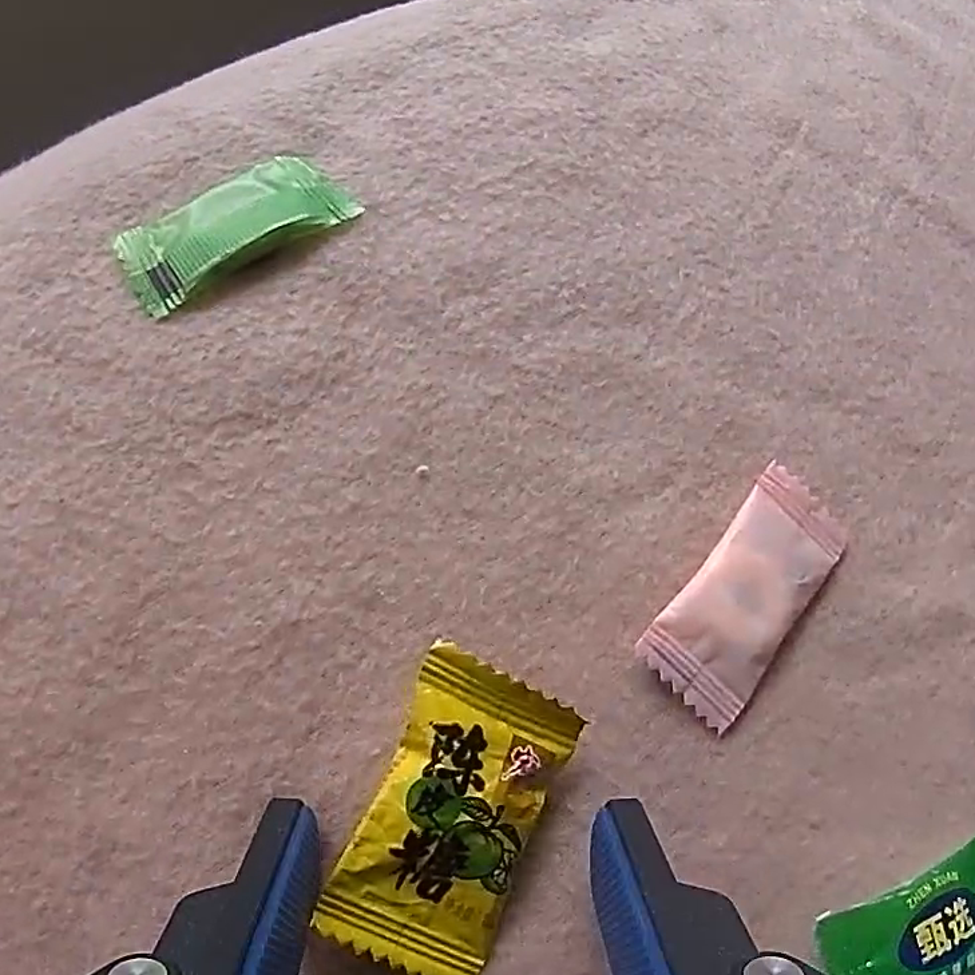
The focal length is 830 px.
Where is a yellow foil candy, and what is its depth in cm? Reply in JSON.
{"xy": [415, 894], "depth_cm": 11.7}
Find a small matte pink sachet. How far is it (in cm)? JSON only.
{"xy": [712, 641], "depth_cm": 13.7}
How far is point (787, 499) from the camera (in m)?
0.147
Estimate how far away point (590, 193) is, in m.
0.166
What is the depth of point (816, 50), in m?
0.199
